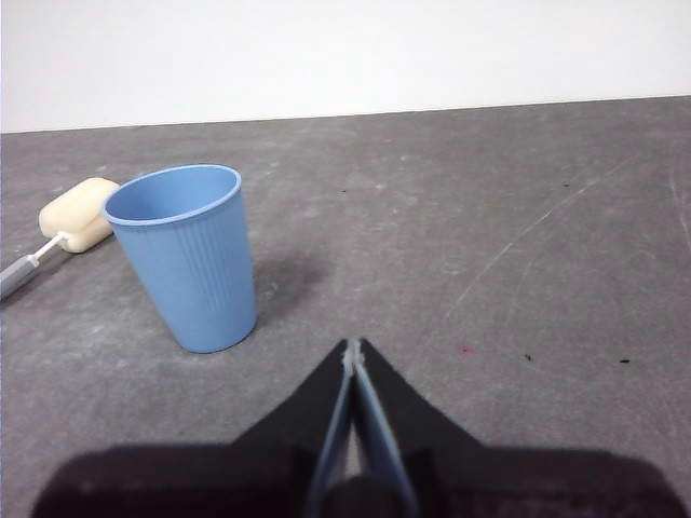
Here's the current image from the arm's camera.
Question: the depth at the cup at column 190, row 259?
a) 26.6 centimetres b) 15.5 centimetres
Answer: a) 26.6 centimetres

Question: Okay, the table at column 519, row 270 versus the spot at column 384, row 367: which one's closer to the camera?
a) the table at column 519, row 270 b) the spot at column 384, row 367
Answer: b) the spot at column 384, row 367

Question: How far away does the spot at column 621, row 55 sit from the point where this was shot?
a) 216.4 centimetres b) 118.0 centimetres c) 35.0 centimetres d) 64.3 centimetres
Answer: d) 64.3 centimetres

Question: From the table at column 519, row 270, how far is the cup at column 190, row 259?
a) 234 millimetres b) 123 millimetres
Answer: a) 234 millimetres

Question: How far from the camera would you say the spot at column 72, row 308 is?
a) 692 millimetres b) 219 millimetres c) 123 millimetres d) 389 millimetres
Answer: d) 389 millimetres

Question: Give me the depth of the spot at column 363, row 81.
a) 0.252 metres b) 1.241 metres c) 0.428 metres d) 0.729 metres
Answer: d) 0.729 metres

